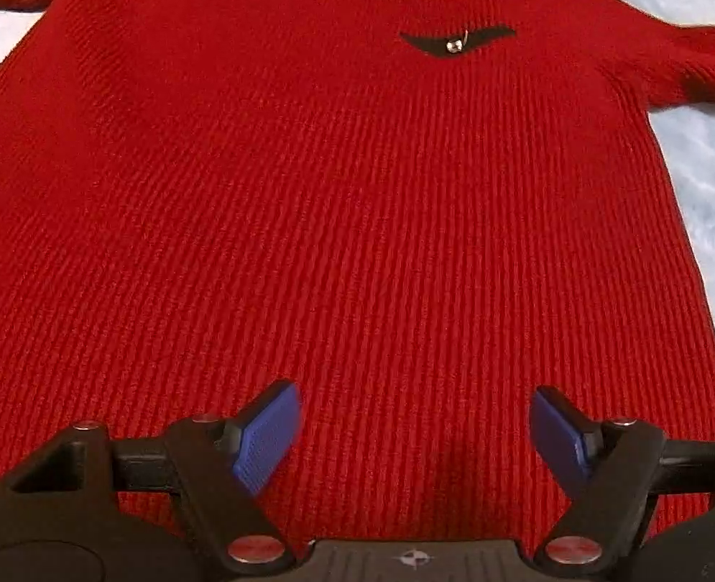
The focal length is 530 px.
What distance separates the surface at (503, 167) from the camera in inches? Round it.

12

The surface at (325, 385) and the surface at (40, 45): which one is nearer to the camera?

surface at (325, 385)

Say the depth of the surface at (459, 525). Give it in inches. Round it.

8

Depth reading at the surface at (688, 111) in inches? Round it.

14

